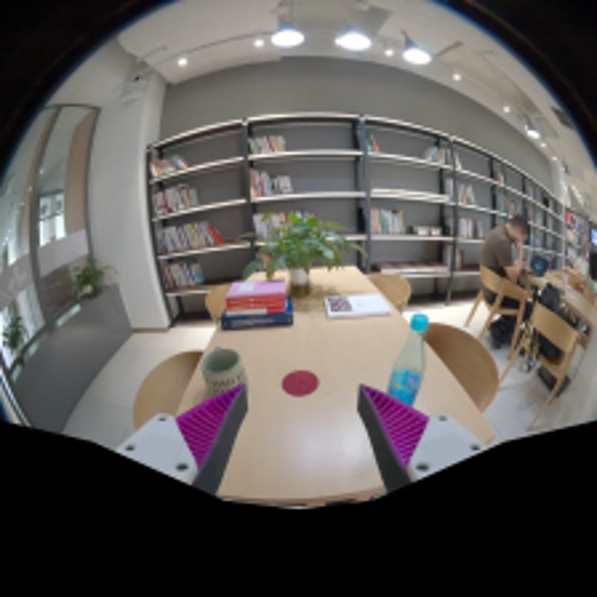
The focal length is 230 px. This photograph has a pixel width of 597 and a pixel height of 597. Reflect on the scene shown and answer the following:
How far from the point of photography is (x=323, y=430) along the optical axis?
0.402m

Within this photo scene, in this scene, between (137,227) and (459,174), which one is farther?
(459,174)

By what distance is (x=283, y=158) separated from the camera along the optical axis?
200.9cm

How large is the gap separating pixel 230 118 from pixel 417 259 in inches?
105.29

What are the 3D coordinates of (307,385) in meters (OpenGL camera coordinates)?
(0.020, -0.206, -0.524)

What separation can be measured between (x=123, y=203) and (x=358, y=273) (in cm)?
236.3

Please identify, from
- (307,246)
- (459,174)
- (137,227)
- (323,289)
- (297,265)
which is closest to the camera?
(307,246)

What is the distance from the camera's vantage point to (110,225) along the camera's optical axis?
1.805 metres

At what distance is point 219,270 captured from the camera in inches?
97.15

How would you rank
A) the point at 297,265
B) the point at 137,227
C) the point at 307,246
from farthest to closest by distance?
1. the point at 137,227
2. the point at 297,265
3. the point at 307,246

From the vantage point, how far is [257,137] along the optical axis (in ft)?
6.374

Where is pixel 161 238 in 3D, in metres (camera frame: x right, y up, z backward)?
(-1.466, 0.629, -2.105)

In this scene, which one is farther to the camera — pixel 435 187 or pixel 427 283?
pixel 427 283

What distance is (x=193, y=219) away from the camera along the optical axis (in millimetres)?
2225

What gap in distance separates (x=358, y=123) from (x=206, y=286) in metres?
2.340

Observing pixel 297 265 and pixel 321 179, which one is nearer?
pixel 297 265

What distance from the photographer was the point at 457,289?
8.863ft

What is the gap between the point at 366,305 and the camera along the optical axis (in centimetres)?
87.9

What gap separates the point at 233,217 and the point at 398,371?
7.487 feet

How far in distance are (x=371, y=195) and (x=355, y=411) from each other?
2.029 meters

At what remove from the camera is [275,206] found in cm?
222.8

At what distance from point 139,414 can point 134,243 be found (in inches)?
84.20

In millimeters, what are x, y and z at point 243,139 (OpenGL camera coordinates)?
(-508, 1446, -1731)
